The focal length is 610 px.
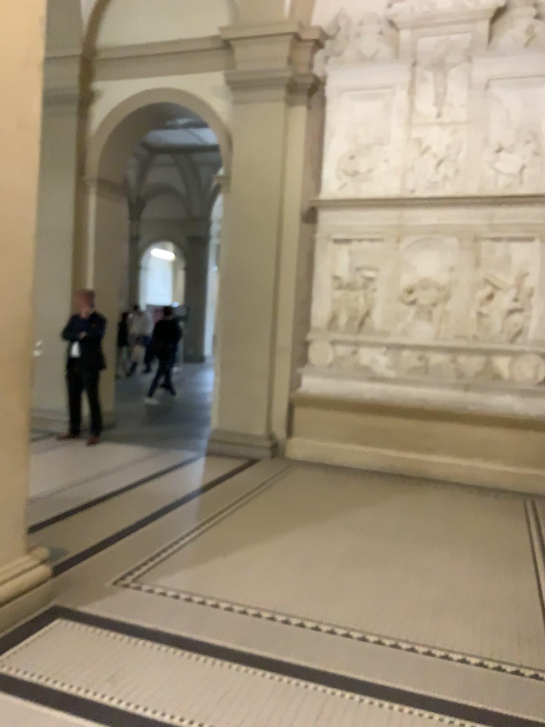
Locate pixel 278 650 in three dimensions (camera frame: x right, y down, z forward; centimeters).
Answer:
(2, 135, 288)

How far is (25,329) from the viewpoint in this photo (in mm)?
3113

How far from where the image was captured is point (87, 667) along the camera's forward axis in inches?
105

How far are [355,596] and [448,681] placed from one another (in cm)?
84

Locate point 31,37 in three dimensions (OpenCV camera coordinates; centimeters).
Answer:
(-116, -156, 294)

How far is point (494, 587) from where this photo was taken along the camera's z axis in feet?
12.2

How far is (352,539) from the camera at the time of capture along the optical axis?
436 centimetres

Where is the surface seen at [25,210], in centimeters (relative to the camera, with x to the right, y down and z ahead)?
(-120, -73, 296)

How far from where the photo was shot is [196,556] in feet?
12.9

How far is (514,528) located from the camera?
4832 mm

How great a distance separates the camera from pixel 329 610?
10.8 feet

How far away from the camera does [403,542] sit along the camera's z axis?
14.3 ft

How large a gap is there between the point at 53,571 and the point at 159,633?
879 millimetres

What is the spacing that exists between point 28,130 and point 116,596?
7.96 ft

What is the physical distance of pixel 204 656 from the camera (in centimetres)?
280

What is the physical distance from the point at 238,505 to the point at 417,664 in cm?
237
